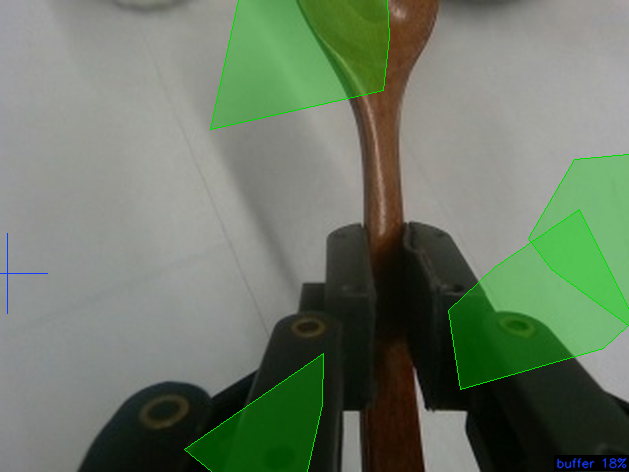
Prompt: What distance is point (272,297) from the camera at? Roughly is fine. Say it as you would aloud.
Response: one hundred seventy-six millimetres

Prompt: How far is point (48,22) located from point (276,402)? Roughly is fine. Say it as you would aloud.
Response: two hundred thirty millimetres

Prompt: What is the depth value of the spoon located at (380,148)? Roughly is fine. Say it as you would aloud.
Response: ninety-seven millimetres

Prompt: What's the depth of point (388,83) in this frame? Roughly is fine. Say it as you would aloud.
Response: ninety-seven millimetres

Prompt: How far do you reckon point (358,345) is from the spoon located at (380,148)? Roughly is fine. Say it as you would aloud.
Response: forty-six millimetres

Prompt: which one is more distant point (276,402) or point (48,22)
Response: point (48,22)

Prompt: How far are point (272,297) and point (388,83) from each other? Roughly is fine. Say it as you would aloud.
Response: one hundred four millimetres

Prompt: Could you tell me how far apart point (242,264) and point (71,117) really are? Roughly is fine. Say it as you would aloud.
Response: one hundred two millimetres

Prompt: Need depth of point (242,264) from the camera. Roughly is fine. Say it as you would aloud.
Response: one hundred seventy-nine millimetres

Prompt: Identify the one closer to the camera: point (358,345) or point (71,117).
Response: point (358,345)

